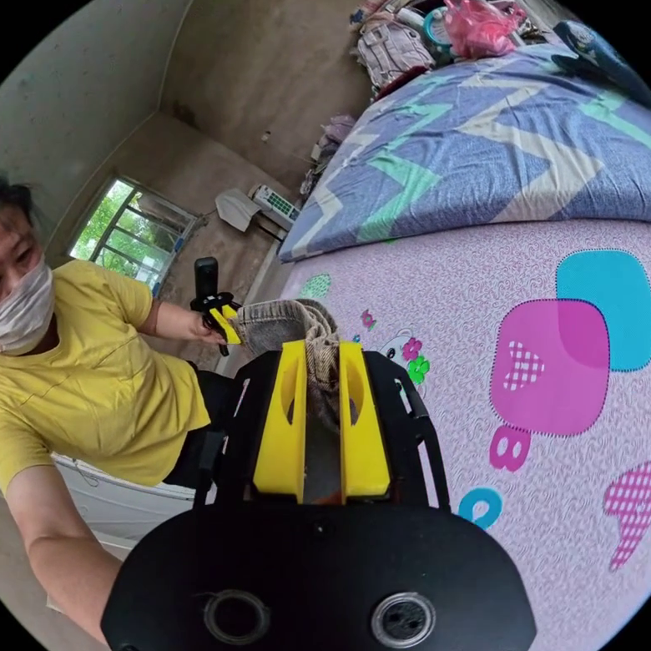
Camera-wise, the spot at (499, 405) or the spot at (235, 162), which is closer? Use a full sentence.
Between the spot at (235, 162) and the spot at (499, 405), the nearer to the camera turns out to be the spot at (499, 405).
Can you measure the spot at (171, 222) to the spot at (474, 246)? Use a full sentence.
Between the spot at (171, 222) and the spot at (474, 246), the distance is 11.7 ft.
Nearer to camera: the spot at (344, 166), or the spot at (171, 222)? Use a full sentence.
In the depth comparison of the spot at (344, 166) and the spot at (171, 222), the closer one is the spot at (344, 166).
